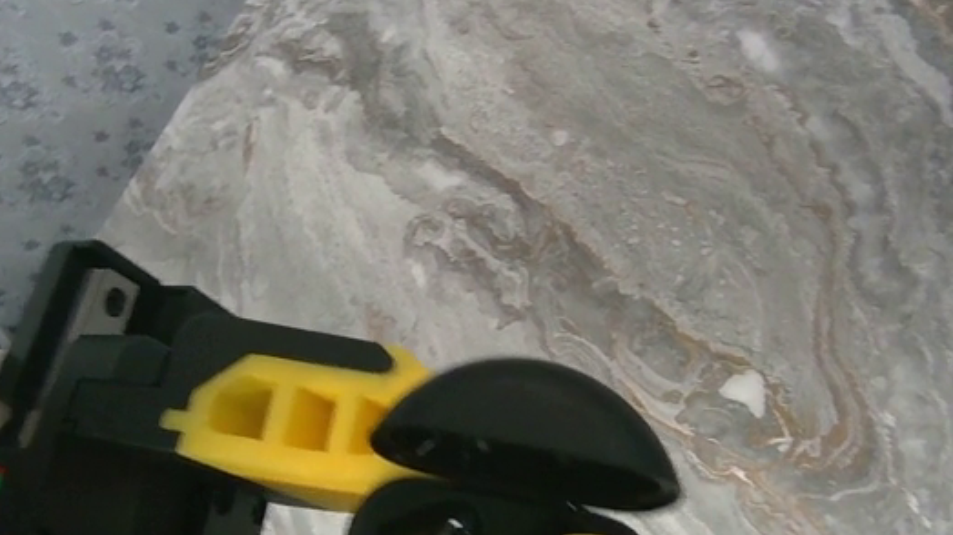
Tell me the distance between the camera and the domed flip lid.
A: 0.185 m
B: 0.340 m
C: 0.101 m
C: 0.101 m
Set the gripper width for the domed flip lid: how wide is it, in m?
0.022 m
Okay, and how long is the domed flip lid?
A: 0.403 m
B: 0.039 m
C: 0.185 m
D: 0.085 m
B: 0.039 m
